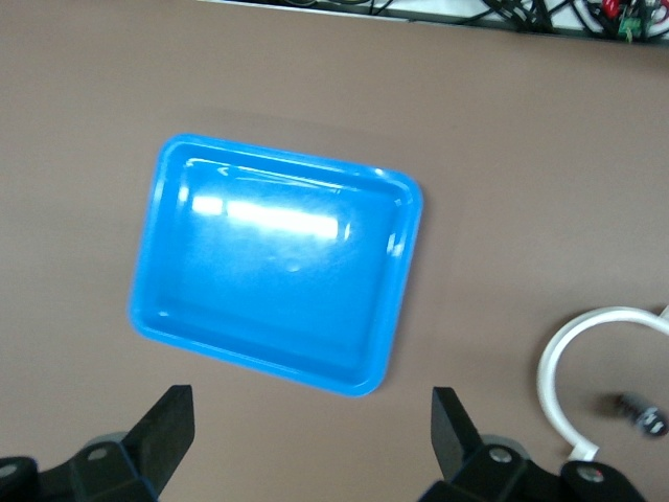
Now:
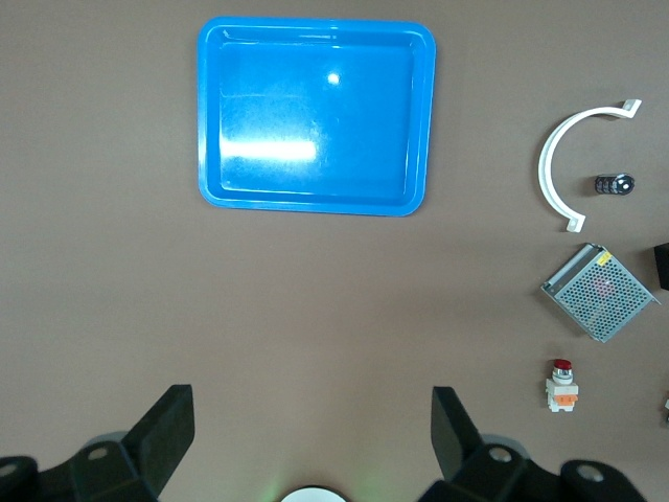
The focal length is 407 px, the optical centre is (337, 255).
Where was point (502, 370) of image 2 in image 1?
out of view
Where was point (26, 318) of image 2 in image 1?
out of view
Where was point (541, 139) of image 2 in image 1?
[547, 332]
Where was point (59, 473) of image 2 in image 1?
on the gripper
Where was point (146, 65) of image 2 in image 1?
[109, 169]
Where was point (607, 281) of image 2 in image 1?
out of view
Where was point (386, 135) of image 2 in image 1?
[353, 291]
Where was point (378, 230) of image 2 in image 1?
[327, 403]
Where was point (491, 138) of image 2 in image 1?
[482, 319]
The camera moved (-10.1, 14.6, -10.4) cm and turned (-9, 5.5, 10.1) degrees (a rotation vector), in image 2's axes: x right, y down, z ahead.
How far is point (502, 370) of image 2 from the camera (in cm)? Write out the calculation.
Same point in image 1: out of view, so can't triangulate
Depth by eye ≈ 65.9 cm
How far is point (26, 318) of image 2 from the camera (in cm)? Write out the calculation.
Same point in image 1: out of view, so can't triangulate
Depth by eye ≈ 67.8 cm
